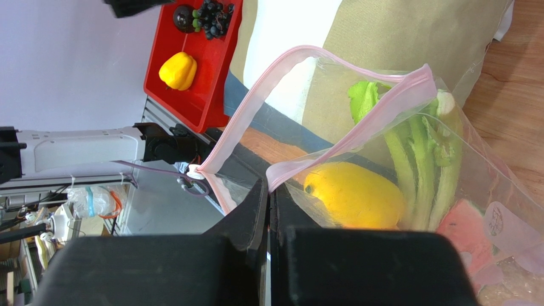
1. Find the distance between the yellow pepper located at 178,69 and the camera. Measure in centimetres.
66.3cm, roughly.
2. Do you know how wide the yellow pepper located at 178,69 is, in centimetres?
Close to 7.5cm.
